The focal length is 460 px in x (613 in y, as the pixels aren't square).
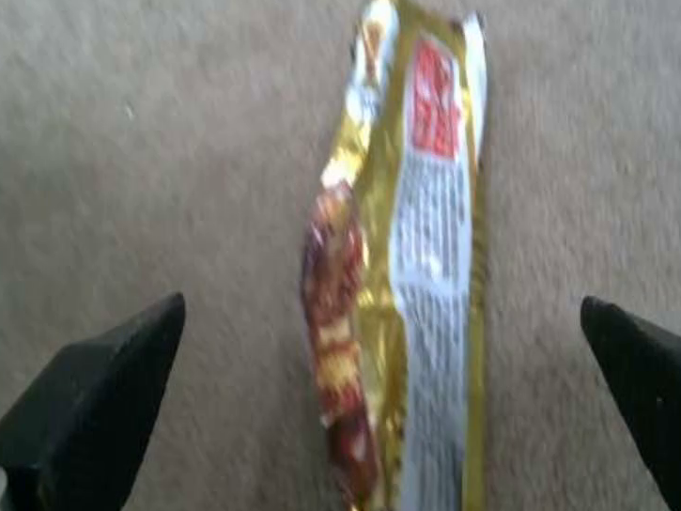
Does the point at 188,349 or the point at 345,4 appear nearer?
the point at 188,349

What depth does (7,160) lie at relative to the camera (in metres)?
0.203

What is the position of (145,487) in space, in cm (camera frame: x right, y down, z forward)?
(-6.5, 5.8, 14.6)

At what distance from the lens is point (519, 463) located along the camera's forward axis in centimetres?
14.5

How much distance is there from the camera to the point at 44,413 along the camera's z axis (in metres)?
0.078

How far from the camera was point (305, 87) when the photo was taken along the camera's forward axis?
0.683 ft

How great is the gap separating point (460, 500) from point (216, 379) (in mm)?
87

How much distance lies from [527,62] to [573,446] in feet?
0.420

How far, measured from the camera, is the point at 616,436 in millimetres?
146

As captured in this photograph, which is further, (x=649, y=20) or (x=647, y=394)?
(x=649, y=20)

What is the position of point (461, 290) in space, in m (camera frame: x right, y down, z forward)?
(0.041, 0.009, 0.156)

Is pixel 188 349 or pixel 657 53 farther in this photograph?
pixel 657 53

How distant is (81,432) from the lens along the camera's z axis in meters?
0.078

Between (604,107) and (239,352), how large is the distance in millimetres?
170

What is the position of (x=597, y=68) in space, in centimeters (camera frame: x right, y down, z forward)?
(11.4, -6.2, 20.4)

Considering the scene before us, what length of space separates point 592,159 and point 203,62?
0.573ft

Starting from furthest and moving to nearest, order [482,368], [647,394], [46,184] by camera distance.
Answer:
1. [46,184]
2. [482,368]
3. [647,394]

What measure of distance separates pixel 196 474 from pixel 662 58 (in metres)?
0.233

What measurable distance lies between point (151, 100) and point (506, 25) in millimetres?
167

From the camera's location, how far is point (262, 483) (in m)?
0.147

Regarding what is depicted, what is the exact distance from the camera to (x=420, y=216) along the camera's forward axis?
0.515 feet

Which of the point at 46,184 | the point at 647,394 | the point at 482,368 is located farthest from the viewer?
the point at 46,184

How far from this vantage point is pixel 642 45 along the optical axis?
20.8 cm
